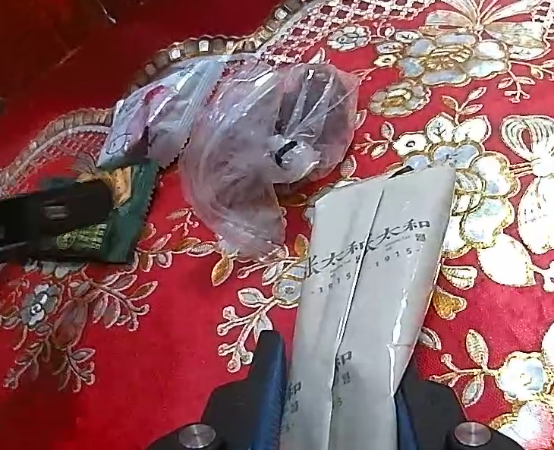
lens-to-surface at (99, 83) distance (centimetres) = 30.7
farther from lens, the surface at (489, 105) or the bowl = No bowl visible.
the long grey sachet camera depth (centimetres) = 9.4
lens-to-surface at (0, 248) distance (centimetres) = 13.0
